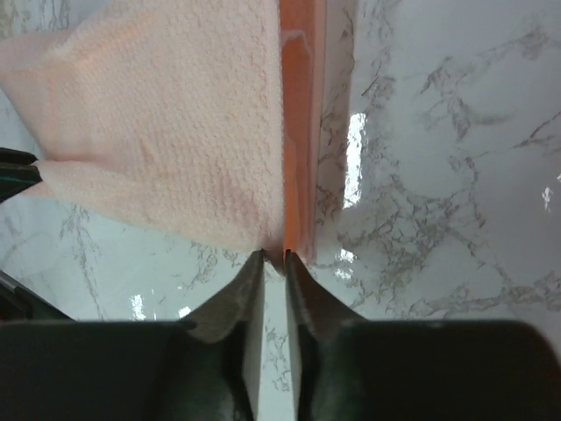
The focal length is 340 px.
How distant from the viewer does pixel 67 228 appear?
318 millimetres

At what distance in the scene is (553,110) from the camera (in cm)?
10.8

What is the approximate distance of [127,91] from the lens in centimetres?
20.0

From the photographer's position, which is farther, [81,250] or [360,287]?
[81,250]

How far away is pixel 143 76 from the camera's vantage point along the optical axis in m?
0.19

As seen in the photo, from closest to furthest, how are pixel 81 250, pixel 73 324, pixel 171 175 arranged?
pixel 73 324 → pixel 171 175 → pixel 81 250

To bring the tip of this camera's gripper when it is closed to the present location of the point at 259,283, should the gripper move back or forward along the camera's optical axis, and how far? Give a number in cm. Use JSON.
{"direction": "back", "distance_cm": 2.6}

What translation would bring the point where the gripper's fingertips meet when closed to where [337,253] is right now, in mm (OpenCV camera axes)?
(30, -1, 14)

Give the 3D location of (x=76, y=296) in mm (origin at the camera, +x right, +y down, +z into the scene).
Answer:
(-202, 84, 339)

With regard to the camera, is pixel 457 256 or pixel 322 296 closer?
pixel 322 296

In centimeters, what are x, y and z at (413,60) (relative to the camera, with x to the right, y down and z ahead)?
(5.0, -5.6, 12.7)

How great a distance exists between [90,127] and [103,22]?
6.8cm

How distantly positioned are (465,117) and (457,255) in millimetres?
52

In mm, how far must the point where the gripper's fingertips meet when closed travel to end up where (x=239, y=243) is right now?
29

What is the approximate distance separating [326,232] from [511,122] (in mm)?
85

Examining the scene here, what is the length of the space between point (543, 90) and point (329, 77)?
2.99 inches

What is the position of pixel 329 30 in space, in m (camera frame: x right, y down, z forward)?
(0.021, -0.075, 0.142)

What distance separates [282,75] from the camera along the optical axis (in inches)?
5.67

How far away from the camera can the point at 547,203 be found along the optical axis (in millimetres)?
114

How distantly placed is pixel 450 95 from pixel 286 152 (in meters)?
0.07

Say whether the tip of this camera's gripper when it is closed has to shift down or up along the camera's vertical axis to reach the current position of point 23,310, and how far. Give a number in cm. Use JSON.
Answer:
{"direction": "down", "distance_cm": 10.0}

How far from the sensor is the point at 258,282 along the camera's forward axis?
12.0 centimetres

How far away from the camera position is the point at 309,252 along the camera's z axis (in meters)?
0.17

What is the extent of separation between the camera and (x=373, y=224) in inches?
5.89

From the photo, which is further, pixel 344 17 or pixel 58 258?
pixel 58 258

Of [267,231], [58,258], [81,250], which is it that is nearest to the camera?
[267,231]

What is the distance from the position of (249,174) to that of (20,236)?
14.43 inches
